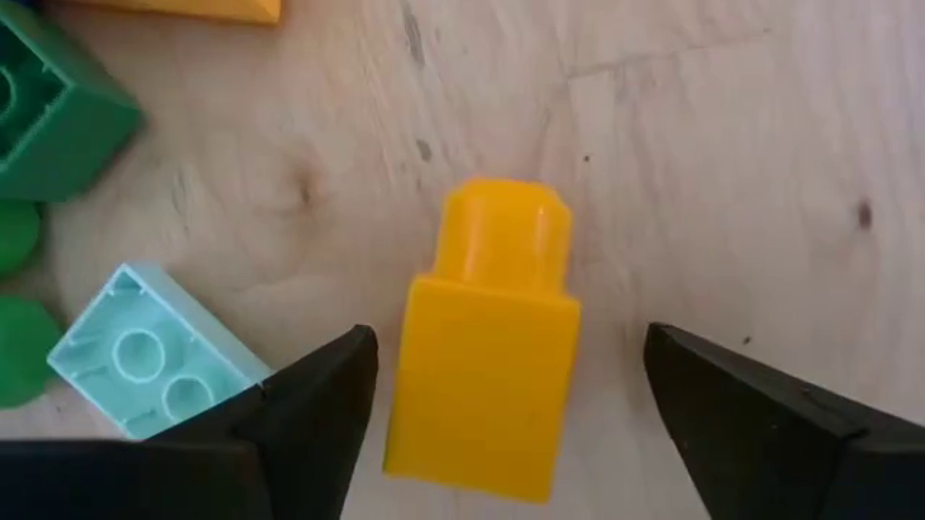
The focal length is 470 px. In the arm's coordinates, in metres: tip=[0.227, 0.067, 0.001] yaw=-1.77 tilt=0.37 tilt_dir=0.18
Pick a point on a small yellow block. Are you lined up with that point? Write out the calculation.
Small yellow block: at (489, 361)
Spot straight below the gripper: (510, 342)
Gap right in the picture ≈ -0.002 m
Gap up in the picture ≈ 0.002 m
Picture right, in the arm's axes = (cos(yaw), sin(yaw)) = (cos(-1.77), sin(-1.77)) = (-0.198, -0.980)
Picture up, in the arm's axes = (-sin(yaw), cos(yaw)) = (0.980, -0.198)
Move = gap right × picture right + gap up × picture up = -0.002 × (-0.198, -0.980) + 0.002 × (0.980, -0.198) = (0.002, 0.002) m
Goal = tip + move = (0.227, 0.067) + (0.002, 0.002) = (0.229, 0.069) m
Distance to move = √(0.002² + 0.002²) = 0.003 m
Lined up (within 0.02 m)? 0.003 < 0.02, so yes
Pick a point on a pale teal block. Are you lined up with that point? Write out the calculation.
Pale teal block: at (145, 356)
Spot straight below the gripper: (510, 342)
Gap right in the picture ≈ -0.090 m
Gap up in the picture ≈ -0.006 m
Picture right, in the arm's axes = (cos(yaw), sin(yaw)) = (cos(-1.77), sin(-1.77)) = (-0.198, -0.980)
Picture up, in the arm's axes = (-sin(yaw), cos(yaw)) = (0.980, -0.198)
Move = gap right × picture right + gap up × picture up = -0.090 × (-0.198, -0.980) + (-0.006) × (0.980, -0.198) = (0.012, 0.089) m
Goal = tip + move = (0.227, 0.067) + (0.012, 0.089) = (0.239, 0.156) m
Distance to move = √(0.012² + 0.089²) = 0.090 m
Lined up (within 0.02 m)? 0.090 ≥ 0.02, so no
